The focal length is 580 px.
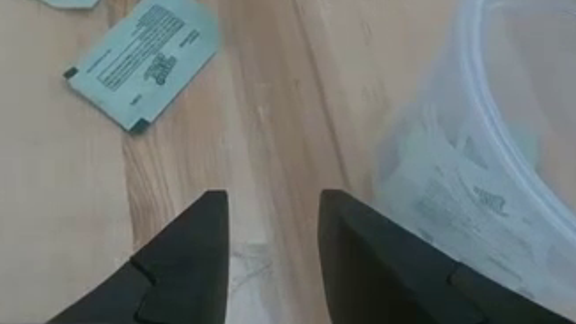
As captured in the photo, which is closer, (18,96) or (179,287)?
(179,287)

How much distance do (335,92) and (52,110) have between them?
0.349 feet

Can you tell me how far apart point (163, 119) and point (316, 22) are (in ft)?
0.26

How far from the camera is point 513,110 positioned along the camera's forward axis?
25.0 centimetres

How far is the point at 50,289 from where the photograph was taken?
169 millimetres

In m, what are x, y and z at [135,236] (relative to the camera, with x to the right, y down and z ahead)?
(-0.049, 0.024, 0.183)

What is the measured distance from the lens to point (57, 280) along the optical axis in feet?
0.56

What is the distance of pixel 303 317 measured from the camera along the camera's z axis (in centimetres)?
19.0

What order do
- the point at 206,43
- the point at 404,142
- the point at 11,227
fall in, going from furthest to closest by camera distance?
the point at 206,43, the point at 404,142, the point at 11,227

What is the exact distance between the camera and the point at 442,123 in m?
0.15

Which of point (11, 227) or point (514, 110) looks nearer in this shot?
point (11, 227)

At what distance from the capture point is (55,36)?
20.1 centimetres

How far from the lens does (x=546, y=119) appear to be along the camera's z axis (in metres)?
0.25

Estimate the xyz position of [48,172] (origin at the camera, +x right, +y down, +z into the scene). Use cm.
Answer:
(-7.8, 0.4, 18.2)

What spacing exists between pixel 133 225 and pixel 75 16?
0.275 ft

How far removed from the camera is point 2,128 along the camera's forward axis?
0.598 feet

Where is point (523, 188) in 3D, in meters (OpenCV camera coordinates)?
(0.049, 0.005, 0.128)

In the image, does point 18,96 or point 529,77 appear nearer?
point 18,96

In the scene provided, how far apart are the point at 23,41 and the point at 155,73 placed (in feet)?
0.16

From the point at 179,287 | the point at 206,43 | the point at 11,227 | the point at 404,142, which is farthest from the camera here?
the point at 206,43

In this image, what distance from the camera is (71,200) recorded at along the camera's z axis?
0.18 m

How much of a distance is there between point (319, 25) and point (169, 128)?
0.263 feet

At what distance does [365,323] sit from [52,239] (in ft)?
0.40
